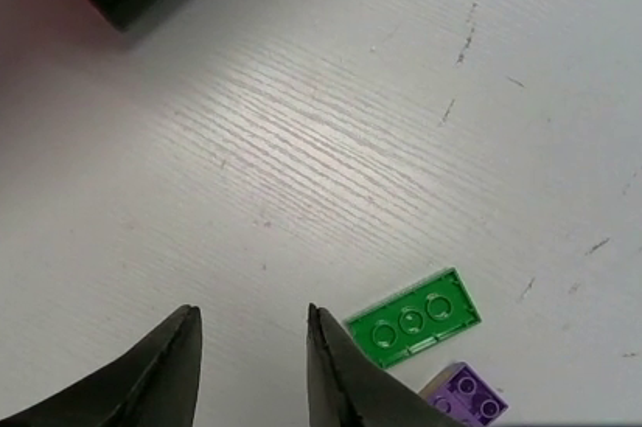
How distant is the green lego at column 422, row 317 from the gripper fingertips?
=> ~19 cm
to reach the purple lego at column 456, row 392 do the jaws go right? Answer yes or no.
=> Yes
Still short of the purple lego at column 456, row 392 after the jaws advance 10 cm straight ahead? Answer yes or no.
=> No
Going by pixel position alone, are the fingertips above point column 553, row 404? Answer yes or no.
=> Yes
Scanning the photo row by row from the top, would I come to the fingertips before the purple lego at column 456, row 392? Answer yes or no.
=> Yes
